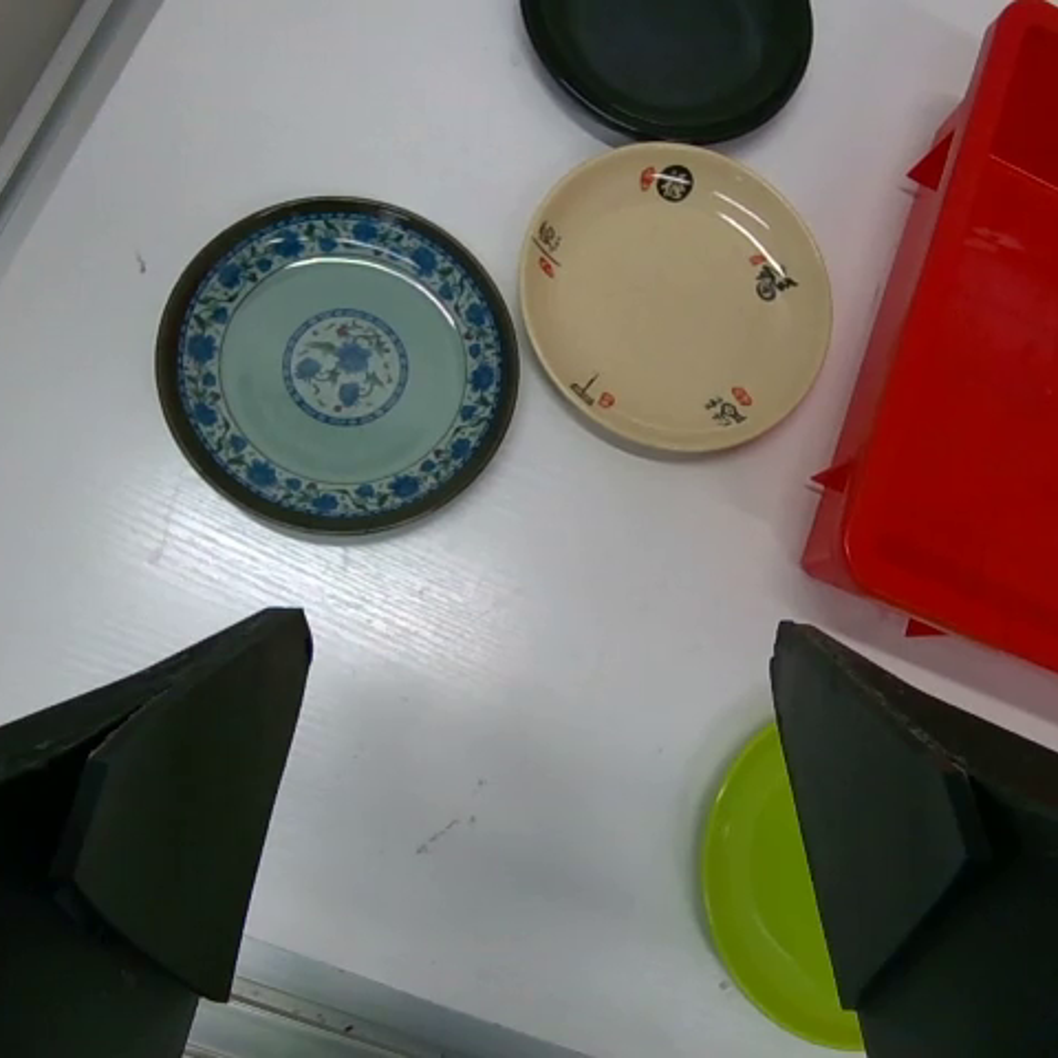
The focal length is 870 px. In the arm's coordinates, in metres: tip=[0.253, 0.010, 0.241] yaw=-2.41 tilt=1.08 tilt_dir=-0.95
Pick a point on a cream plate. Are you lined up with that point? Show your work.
Cream plate: at (673, 276)
Spot straight below the gripper: (446, 672)
Offset right in the picture ≈ 0.099 m
Offset up in the picture ≈ 0.188 m
Picture right, in the arm's axes = (cos(yaw), sin(yaw)) = (cos(-2.41), sin(-2.41)) = (-0.744, -0.668)
Picture up, in the arm's axes = (-sin(yaw), cos(yaw)) = (0.668, -0.744)
Move = offset right × picture right + offset up × picture up = 0.099 × (-0.744, -0.668) + 0.188 × (0.668, -0.744) = (0.052, -0.206) m
New position = tip + move = (0.253, 0.010) + (0.052, -0.206) = (0.305, -0.196) m
Distance to move = √(0.052² + (-0.206)²) = 0.212 m
Lined up (within 0.02 m)? 0.212 ≥ 0.02, so no
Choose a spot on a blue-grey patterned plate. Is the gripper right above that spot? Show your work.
Blue-grey patterned plate: at (340, 362)
Spot straight below the gripper: (446, 672)
Offset right in the picture ≈ -0.052 m
Offset up in the picture ≈ 0.132 m
Picture right, in the arm's axes = (cos(yaw), sin(yaw)) = (cos(-2.41), sin(-2.41)) = (-0.744, -0.668)
Picture up, in the arm's axes = (-sin(yaw), cos(yaw)) = (0.668, -0.744)
Move = offset right × picture right + offset up × picture up = -0.052 × (-0.744, -0.668) + 0.132 × (0.668, -0.744) = (0.127, -0.063) m
New position = tip + move = (0.253, 0.010) + (0.127, -0.063) = (0.380, -0.053) m
Distance to move = √(0.127² + (-0.063)²) = 0.142 m
Lined up (within 0.02 m)? 0.142 ≥ 0.02, so no
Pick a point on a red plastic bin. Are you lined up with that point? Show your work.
Red plastic bin: at (1050, 474)
Spot straight below the gripper: (446, 672)
Offset right in the picture ≈ 0.299 m
Offset up in the picture ≈ 0.102 m
Picture right, in the arm's axes = (cos(yaw), sin(yaw)) = (cos(-2.41), sin(-2.41)) = (-0.744, -0.668)
Picture up, in the arm's axes = (-sin(yaw), cos(yaw)) = (0.668, -0.744)
Move = offset right × picture right + offset up × picture up = 0.299 × (-0.744, -0.668) + 0.102 × (0.668, -0.744) = (-0.154, -0.276) m
New position = tip + move = (0.253, 0.010) + (-0.154, -0.276) = (0.099, -0.266) m
Distance to move = √((-0.154)² + (-0.276)²) = 0.316 m
Lined up (within 0.02 m)? 0.316 ≥ 0.02, so no
